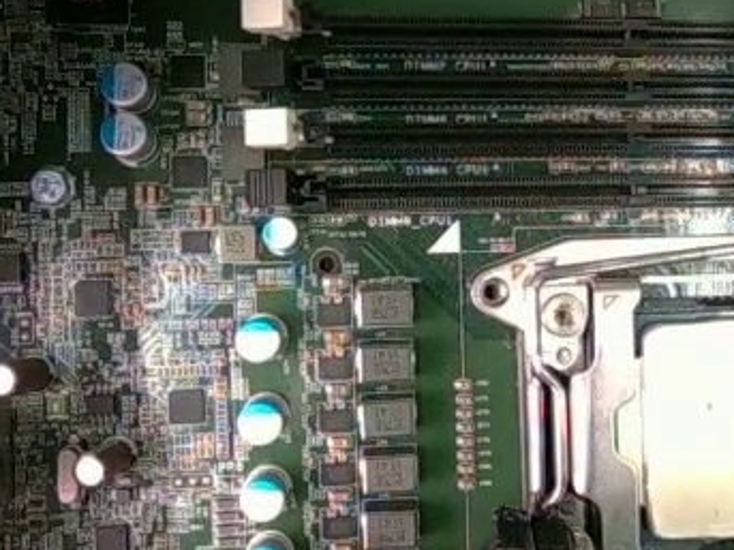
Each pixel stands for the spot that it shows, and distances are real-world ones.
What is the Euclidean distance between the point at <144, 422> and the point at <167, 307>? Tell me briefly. Roughly 0.022 metres in a straight line.
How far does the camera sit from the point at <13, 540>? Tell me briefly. Roughly 0.169 metres.
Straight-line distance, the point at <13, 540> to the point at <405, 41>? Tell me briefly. Roughly 0.120 metres.
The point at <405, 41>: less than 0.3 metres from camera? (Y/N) Y
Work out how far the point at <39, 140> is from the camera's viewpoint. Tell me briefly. About 0.169 metres from the camera.
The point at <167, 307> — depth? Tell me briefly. Maybe 0.169 metres.
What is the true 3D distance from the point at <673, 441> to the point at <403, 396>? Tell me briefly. Roughly 0.054 metres in a straight line.
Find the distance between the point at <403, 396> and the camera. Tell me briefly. Somewhere near 0.163 metres.
